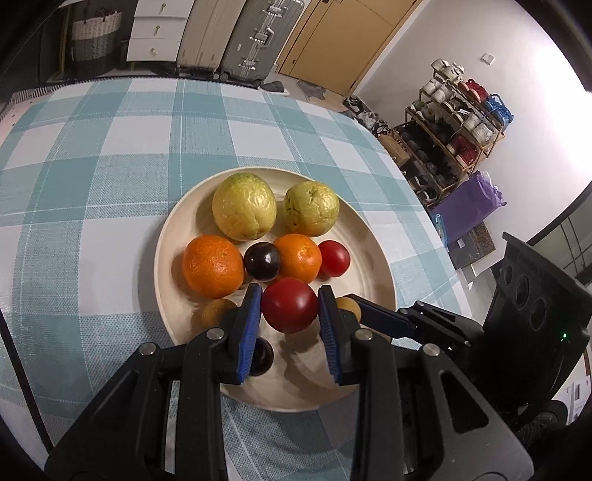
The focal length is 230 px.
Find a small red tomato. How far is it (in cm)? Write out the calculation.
Position in the image: (334, 258)
Endpoints: (333, 240), (335, 277)
Span in pixels = √((335 - 333)² + (277 - 240)²) = 37 px
Actual span ≈ 3.0 cm
Depth = focal length · actual span / span in pixels = 230 · 3.0 / 37 = 18.6 cm
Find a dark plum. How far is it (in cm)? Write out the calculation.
Position in the image: (262, 261)
Endpoints: (262, 242), (262, 281)
Span in pixels = 281 - 242 = 39 px
Actual span ≈ 2.5 cm
Depth = focal length · actual span / span in pixels = 230 · 2.5 / 39 = 14.7 cm
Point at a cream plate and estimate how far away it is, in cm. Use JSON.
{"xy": [370, 281], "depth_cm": 20.5}
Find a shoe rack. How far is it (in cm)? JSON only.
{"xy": [455, 122], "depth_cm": 112.7}
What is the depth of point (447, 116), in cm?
119.4
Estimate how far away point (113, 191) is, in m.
0.145
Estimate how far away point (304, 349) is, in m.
0.149
